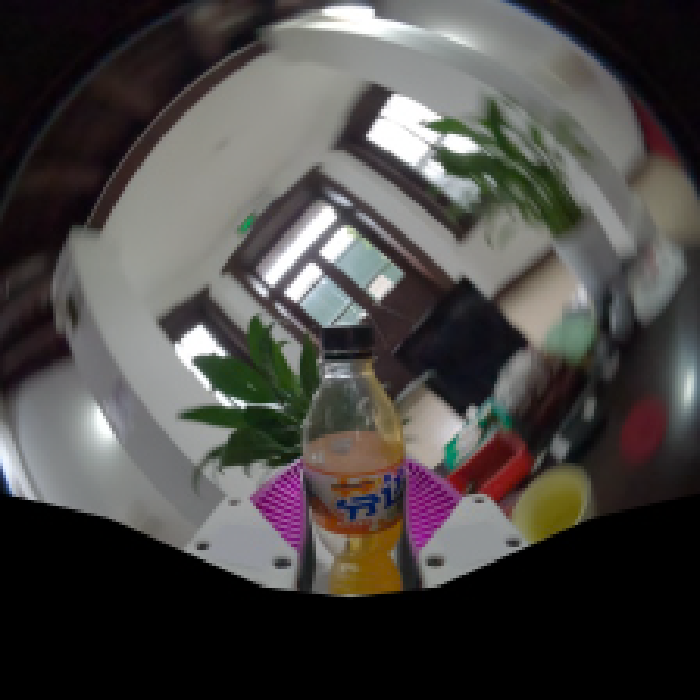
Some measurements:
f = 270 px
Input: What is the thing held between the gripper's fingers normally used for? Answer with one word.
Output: Drinking
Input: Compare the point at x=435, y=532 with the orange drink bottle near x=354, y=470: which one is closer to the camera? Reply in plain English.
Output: Between the point at x=435, y=532 and the orange drink bottle near x=354, y=470, the one closer to the camera is the point at x=435, y=532.
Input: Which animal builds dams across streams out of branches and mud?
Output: Beavers build dams out of branches and mud.
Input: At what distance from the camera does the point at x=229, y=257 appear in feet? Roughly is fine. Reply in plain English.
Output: The scene depth at the point at x=229, y=257 is 11 ft.
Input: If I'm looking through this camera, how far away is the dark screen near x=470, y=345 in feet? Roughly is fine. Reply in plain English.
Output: The camera is separated from the dark screen near x=470, y=345 by 3 ft.
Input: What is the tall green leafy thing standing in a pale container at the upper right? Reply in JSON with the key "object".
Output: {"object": "potted plant"}
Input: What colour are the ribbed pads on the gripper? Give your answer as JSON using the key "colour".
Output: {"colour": "magenta"}
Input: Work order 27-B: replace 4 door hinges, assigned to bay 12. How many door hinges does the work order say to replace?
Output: 4 door hinges
